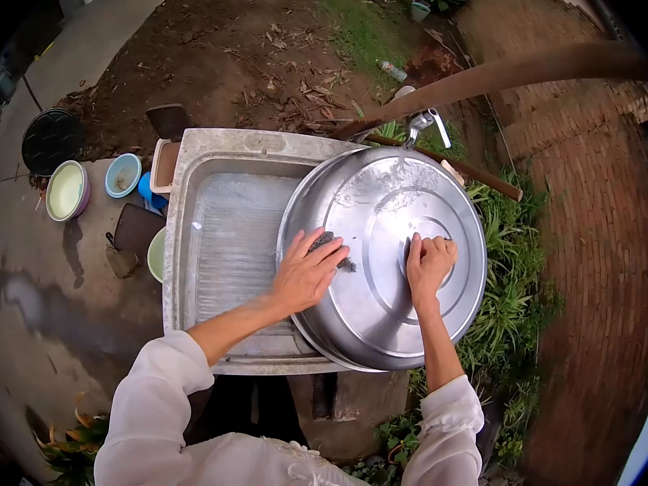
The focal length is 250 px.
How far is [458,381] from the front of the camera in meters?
0.281

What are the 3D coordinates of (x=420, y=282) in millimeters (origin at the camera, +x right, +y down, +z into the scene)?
(164, 66, 402)

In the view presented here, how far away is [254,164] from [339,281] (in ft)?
1.200

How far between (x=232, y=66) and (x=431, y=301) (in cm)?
203.7

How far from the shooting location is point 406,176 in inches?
19.42

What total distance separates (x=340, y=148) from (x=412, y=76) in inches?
10.71

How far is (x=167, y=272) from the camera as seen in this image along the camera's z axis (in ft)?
1.483

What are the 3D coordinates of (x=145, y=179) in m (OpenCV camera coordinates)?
(-0.927, -0.349, 1.030)

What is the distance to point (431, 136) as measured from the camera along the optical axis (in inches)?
68.50

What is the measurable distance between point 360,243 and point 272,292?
0.577 feet

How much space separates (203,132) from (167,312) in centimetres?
42.1

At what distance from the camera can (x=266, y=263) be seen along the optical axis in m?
0.584

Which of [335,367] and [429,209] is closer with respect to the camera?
[429,209]

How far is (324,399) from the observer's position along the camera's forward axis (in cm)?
130.3

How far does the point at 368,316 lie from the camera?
1.444 ft

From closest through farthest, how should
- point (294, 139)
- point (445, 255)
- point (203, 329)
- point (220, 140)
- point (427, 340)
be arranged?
point (203, 329) → point (427, 340) → point (445, 255) → point (220, 140) → point (294, 139)

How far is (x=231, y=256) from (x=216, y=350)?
0.948 ft

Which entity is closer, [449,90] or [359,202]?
[449,90]

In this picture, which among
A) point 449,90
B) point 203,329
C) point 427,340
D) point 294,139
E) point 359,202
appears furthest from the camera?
point 294,139

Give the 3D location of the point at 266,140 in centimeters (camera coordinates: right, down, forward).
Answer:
(-13.8, -24.8, 55.5)

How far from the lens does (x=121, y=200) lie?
117.6 cm

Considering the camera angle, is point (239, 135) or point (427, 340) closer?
point (427, 340)

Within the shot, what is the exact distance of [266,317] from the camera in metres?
0.377
